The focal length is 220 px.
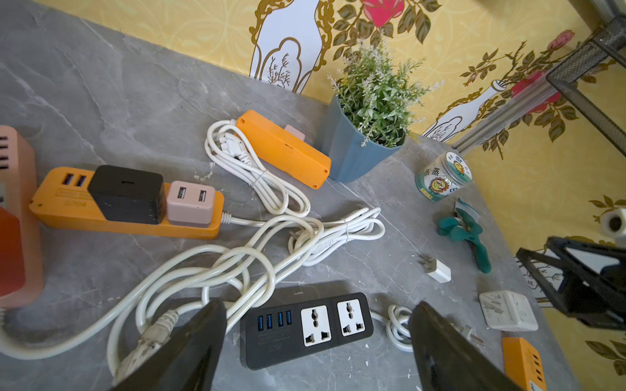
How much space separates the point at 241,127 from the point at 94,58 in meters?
0.23

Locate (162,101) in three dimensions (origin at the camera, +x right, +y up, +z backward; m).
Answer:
(-0.233, 0.126, -0.335)

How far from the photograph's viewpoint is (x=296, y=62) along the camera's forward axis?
0.47m

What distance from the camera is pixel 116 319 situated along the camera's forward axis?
0.20 metres

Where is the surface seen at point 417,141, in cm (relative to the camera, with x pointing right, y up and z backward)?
(30.2, 13.3, -64.4)

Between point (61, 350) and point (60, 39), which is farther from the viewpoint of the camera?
point (60, 39)

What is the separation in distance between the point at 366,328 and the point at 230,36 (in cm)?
50.8

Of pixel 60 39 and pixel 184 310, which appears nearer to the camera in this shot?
pixel 184 310

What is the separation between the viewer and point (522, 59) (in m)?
0.54

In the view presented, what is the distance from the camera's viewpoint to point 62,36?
0.31 m

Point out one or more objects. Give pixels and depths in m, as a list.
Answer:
- black power strip (306, 330): 0.244 m
- white charger (439, 271): 0.388 m

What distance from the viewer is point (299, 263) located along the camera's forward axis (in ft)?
0.84

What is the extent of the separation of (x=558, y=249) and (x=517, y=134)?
56.5 cm

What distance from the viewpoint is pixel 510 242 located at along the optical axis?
636 mm

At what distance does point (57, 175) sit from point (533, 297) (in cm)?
87.2

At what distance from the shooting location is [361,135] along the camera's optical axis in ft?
1.00

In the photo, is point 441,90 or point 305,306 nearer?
point 305,306

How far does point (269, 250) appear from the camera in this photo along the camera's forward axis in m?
0.30
